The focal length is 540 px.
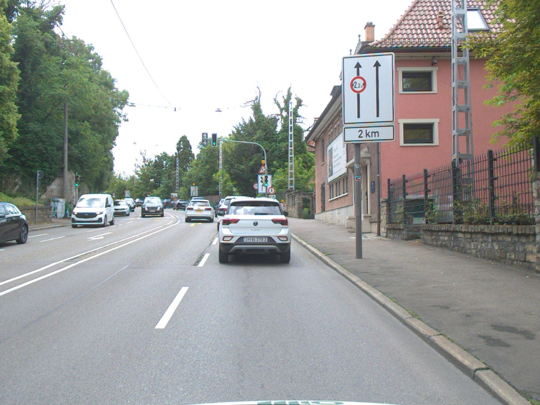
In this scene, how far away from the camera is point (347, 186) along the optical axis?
27.4m

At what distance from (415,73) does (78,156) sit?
29834 millimetres

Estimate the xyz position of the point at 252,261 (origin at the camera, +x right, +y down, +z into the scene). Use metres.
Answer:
(-0.42, 1.40, 13.62)

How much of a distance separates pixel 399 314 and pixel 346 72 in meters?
7.32

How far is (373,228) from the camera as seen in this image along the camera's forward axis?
21.8 m

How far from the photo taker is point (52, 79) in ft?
146

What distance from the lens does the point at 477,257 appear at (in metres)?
12.1

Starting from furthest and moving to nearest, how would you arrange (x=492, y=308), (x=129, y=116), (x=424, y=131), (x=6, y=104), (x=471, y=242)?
(x=129, y=116), (x=6, y=104), (x=424, y=131), (x=471, y=242), (x=492, y=308)

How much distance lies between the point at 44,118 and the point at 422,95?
105 ft

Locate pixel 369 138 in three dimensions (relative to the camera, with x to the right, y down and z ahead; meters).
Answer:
(2.36, -1.45, 12.96)

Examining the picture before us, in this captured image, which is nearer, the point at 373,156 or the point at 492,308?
the point at 492,308

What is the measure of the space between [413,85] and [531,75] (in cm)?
1137

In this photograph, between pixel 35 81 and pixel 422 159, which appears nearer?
pixel 422 159

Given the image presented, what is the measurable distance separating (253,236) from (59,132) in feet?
110

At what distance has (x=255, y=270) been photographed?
1185 centimetres

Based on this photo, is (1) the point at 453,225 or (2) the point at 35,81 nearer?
(1) the point at 453,225

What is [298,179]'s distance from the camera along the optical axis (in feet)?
168

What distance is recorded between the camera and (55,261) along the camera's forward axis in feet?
43.8

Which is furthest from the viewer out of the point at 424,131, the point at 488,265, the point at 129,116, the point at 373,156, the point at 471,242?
the point at 129,116

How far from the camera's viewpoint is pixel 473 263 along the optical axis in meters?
11.2

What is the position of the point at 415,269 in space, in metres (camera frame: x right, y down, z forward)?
(2.87, 1.26, 10.76)

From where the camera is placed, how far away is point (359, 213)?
24.7 metres

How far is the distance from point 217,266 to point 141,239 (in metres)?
8.88
